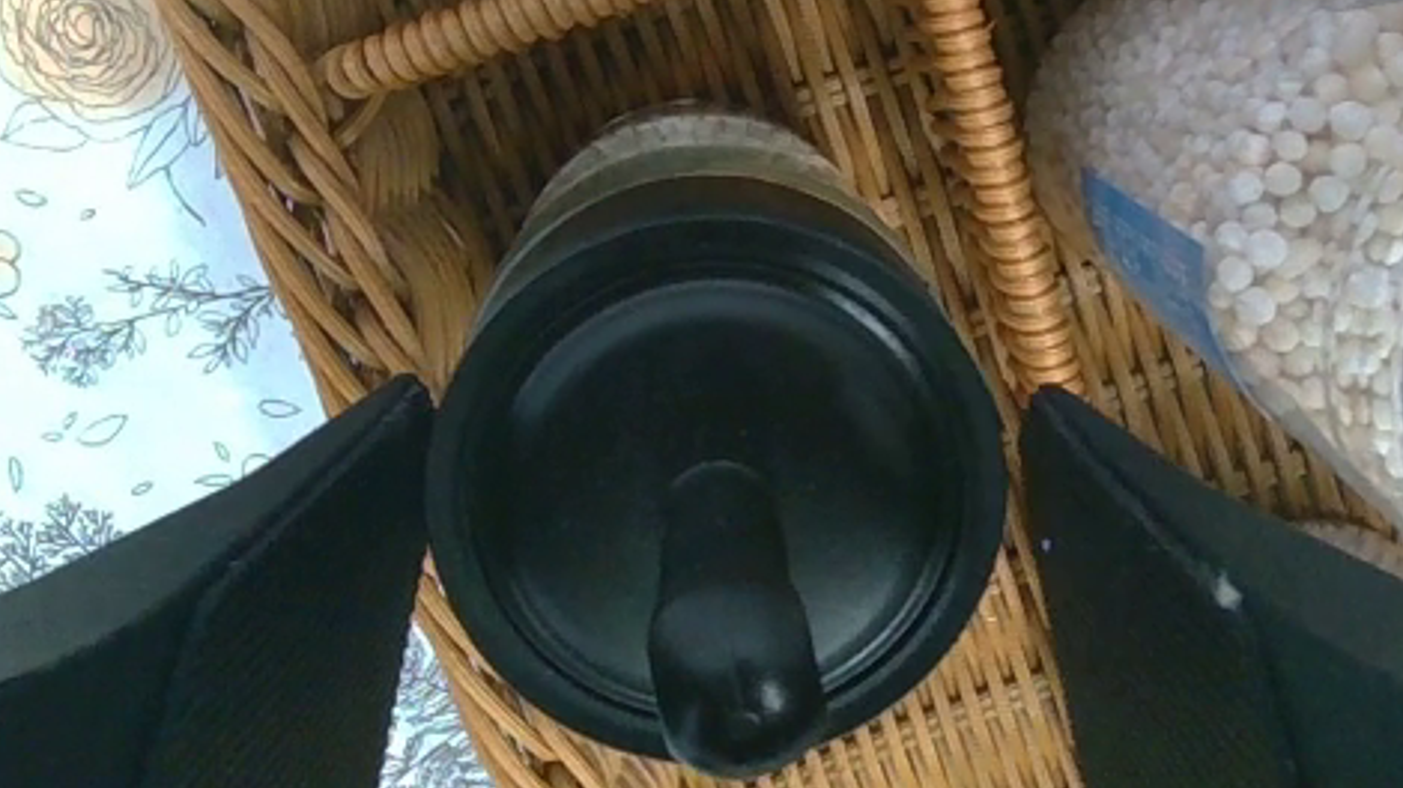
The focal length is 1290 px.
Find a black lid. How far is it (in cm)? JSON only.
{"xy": [714, 398], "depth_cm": 12.8}
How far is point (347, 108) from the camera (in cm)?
19.1
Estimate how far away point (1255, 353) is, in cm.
14.0
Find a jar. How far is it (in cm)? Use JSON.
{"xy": [1347, 150], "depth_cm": 12.4}
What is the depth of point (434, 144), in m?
0.227
